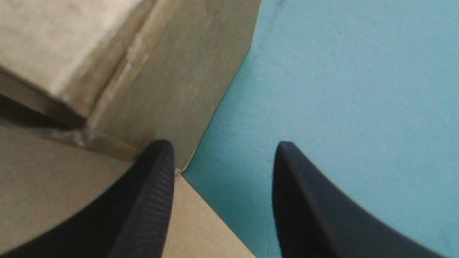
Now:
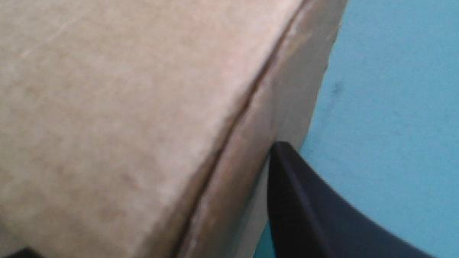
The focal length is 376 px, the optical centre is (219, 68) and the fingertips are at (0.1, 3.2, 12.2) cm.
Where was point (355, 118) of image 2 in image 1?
[296, 27]
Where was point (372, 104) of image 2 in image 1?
[312, 15]
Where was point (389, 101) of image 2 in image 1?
[327, 12]
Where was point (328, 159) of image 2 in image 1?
[271, 63]
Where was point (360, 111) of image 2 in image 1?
[301, 20]
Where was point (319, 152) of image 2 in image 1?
[264, 56]
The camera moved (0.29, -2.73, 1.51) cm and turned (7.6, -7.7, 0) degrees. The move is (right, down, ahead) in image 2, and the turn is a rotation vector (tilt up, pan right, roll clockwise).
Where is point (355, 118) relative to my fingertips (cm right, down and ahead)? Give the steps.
Same point in image 1: (296, 27)
Lens distortion: small
Without the rotation = (296, 27) rotated by (-7.6, 7.7, 0) degrees = (350, 77)
Parallax in y = 77 − 118 = -41 px
Pixels from centre = 77 − 68 = 9 px
Depth = (focal length × move down − pixels from centre × move ahead) / parallax = (376 × (-2.73) − 9 × 1.51) / (-41) = (-1026.48 − 13.59) / (-41) = -1040.07 / (-41) = 25.4 cm
Right of the camera = (x − centre x) × depth / focal length = (355 − 219) × 25.4 / 376 = 9.2 cm
Down from the camera = (y − centre y) × depth / focal length = (118 − 68) × 25.4 / 376 = 3.4 cm
From the fingertips = (right, down, depth) − fingertips = (9.2, 3.4, 25.4) − (0.1, 3.2, 12.2) = (9.1, 0.2, 13.2) cm
Between the fingers? no
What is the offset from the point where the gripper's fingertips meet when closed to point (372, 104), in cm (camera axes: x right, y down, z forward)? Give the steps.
Same point in image 1: (312, 15)
Lens distortion: small
Without the rotation = (312, 15) rotated by (-7.6, 7.7, 0) degrees = (367, 64)
Parallax in y = 64 − 104 = -40 px
Pixels from centre = 64 − 68 = -4 px
Depth = (focal length × move down − pixels from centre × move ahead) / parallax = (376 × (-2.73) − (-4) × 1.51) / (-40) = (-1026.48 − (-6.04)) / (-40) = -1020.44 / (-40) = 25.5 cm
Right of the camera = (x − centre x) × depth / focal length = (372 − 219) × 25.5 / 376 = 10.4 cm
Down from the camera = (y − centre y) × depth / focal length = (104 − 68) × 25.5 / 376 = 2.4 cm
From the fingertips = (right, down, depth) − fingertips = (10.4, 2.4, 25.5) − (0.1, 3.2, 12.2) = (10.3, -0.8, 13.3) cm
Between the fingers? no
